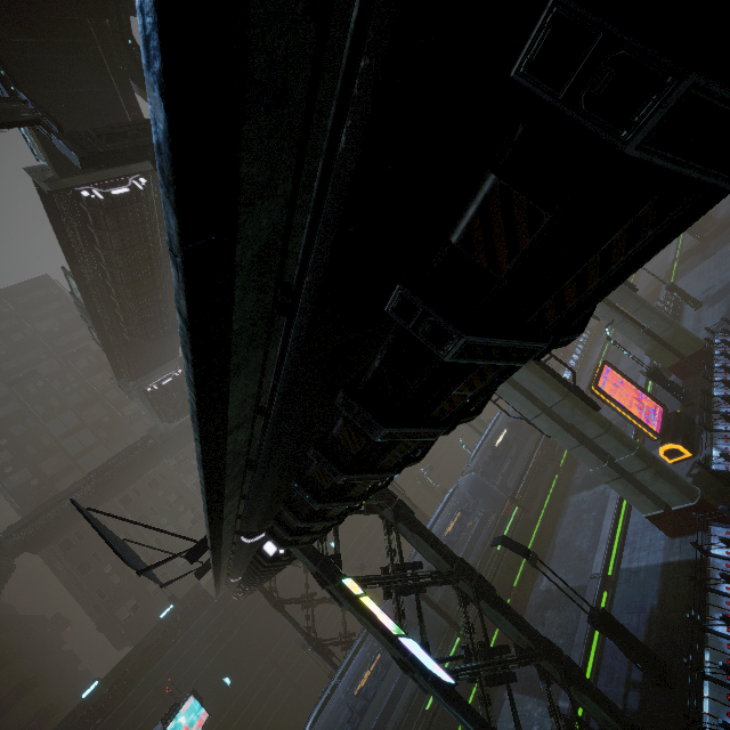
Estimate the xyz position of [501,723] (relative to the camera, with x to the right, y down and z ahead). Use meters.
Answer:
(5.79, 15.23, 15.49)

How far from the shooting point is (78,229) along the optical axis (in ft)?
61.8

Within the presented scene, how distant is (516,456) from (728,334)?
14.0 m

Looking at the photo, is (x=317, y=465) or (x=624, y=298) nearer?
(x=317, y=465)

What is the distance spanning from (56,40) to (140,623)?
4511 centimetres

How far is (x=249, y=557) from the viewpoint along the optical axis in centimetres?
1328

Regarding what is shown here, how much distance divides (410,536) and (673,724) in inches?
318

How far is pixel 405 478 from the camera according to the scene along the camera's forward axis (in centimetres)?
4084

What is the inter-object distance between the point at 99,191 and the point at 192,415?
20.4 meters

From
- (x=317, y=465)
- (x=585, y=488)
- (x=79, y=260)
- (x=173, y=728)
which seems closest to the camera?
(x=317, y=465)

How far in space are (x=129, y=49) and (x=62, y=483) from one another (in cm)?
4272

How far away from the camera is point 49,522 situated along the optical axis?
30.0 m

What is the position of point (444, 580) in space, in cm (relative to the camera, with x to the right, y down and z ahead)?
(240, 652, 1106)

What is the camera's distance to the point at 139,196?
18891 mm

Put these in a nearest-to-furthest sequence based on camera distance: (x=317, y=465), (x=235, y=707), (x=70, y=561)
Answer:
(x=317, y=465), (x=235, y=707), (x=70, y=561)

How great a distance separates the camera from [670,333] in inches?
771

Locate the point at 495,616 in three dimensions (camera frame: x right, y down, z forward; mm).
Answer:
(3835, 7386, 10719)

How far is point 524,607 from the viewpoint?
1967 centimetres

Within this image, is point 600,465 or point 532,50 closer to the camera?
point 532,50

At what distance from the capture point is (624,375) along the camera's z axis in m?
17.9

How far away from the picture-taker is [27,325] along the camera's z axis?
47.9 m

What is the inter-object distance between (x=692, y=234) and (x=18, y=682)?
72873 mm
